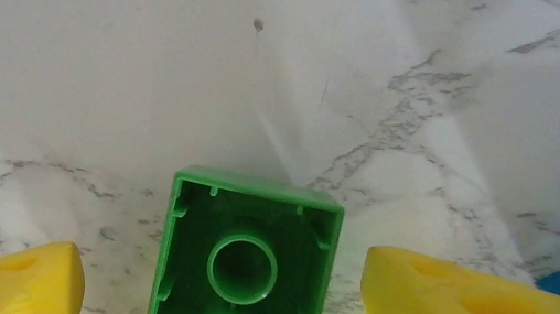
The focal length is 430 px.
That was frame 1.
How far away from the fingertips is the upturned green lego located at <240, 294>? 12 millimetres
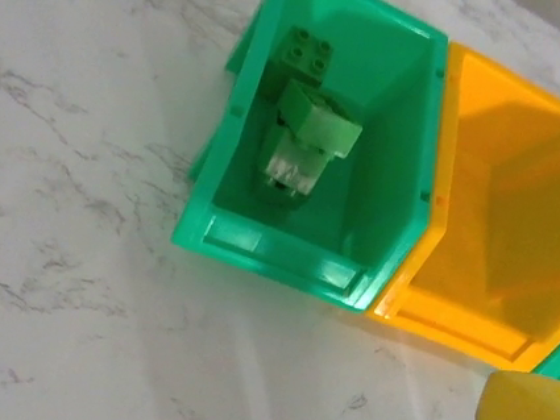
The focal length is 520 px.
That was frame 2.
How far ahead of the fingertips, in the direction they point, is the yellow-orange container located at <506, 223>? 265 millimetres
